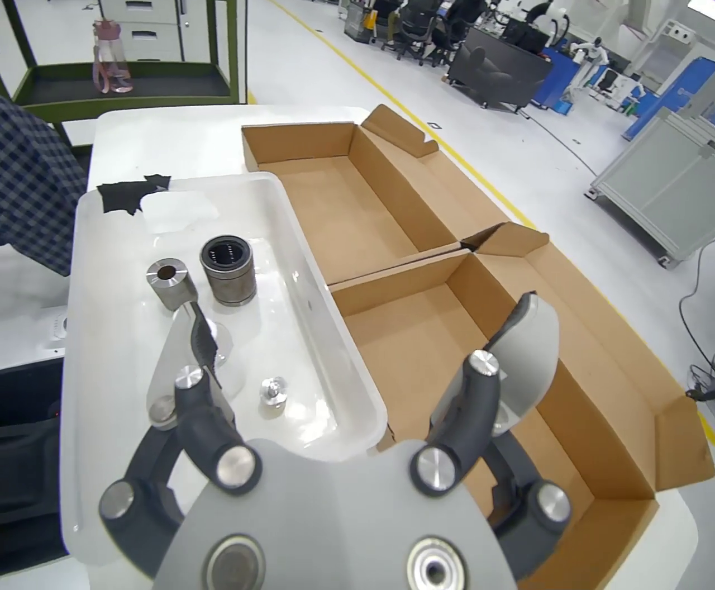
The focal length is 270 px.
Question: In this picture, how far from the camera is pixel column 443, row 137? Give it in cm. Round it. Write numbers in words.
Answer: Two hundred thirty-one centimetres

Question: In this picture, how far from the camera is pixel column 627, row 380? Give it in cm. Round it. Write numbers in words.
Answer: Thirty-six centimetres

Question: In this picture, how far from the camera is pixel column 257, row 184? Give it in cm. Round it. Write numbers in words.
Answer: Thirty-two centimetres

